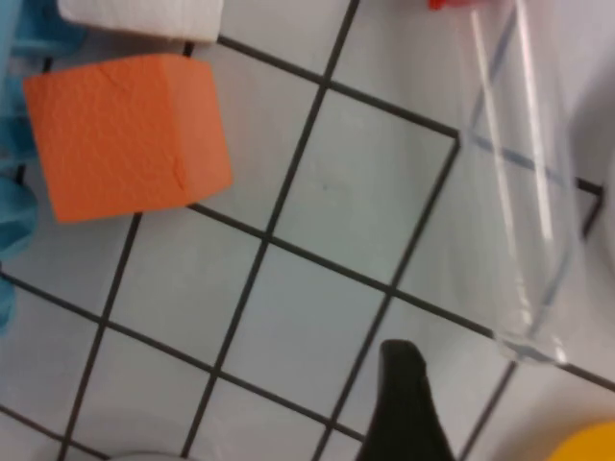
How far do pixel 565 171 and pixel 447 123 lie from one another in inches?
1.40

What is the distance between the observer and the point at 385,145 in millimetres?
175

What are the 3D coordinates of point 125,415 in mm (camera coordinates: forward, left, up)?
(208, 65, -63)

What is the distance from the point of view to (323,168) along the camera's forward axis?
0.590 feet

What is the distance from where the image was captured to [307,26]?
0.566 feet

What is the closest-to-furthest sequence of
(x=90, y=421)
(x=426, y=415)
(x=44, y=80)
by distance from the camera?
1. (x=426, y=415)
2. (x=44, y=80)
3. (x=90, y=421)

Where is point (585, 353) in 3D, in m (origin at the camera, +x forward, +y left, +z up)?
(0.174, -0.081, -0.035)

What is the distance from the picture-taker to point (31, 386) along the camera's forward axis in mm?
213

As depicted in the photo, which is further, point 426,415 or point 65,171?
point 65,171

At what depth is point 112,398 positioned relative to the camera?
208mm

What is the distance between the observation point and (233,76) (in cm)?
17.9

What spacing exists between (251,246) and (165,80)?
64 millimetres

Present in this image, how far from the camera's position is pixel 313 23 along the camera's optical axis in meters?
0.172

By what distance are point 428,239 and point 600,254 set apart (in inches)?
1.90

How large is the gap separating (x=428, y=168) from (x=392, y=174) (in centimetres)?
1.1

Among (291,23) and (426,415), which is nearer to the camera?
(426,415)

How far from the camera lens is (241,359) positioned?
197 millimetres

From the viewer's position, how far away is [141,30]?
0.472 ft

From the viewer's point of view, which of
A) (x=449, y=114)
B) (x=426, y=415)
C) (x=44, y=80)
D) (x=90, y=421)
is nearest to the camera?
(x=426, y=415)

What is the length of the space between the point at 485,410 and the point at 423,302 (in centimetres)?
3.9

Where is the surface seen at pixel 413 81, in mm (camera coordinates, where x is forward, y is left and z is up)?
(170, -30, 45)

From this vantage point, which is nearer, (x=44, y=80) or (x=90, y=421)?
(x=44, y=80)
